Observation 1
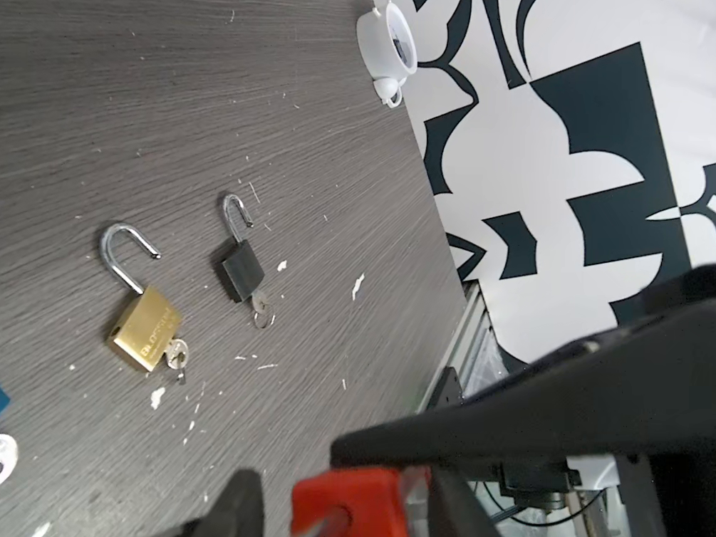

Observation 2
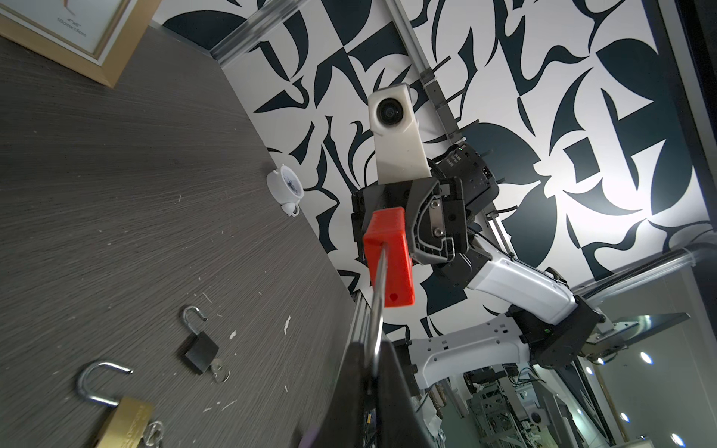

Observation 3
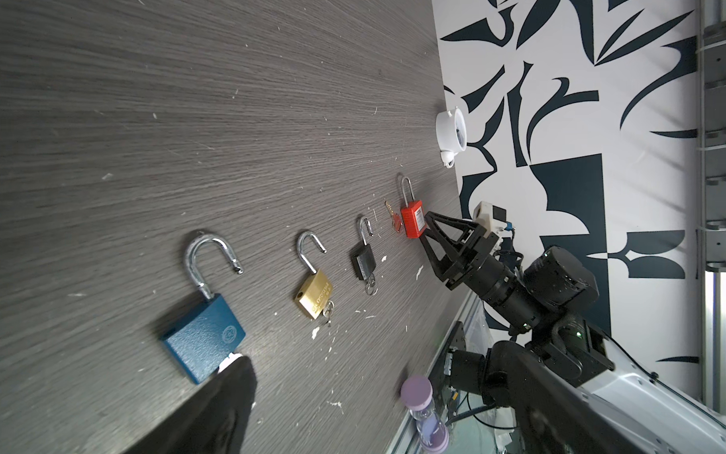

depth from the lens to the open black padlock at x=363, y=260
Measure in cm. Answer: It's 31.0 centimetres away.
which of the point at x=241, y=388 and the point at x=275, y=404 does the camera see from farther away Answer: The point at x=275, y=404 lies farther out.
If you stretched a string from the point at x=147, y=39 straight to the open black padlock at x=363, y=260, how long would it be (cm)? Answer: They're about 24.0 centimetres apart.
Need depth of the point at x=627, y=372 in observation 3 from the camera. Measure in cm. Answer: I'd say 31.5 centimetres.
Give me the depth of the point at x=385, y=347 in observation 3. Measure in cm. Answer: Depth: 35.2 centimetres.
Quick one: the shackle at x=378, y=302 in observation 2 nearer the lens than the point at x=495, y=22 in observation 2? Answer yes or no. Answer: Yes.
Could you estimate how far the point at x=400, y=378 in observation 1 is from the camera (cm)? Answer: Roughly 50.9 centimetres from the viewpoint.
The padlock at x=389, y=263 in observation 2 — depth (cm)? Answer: About 12.0 centimetres.
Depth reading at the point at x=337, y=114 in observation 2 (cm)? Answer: About 68.6 centimetres.
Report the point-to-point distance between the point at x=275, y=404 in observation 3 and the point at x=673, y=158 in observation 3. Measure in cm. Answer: ~75.1 centimetres
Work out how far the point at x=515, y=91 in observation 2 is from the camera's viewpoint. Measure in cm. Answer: The point at x=515, y=91 in observation 2 sits about 62.7 centimetres away.
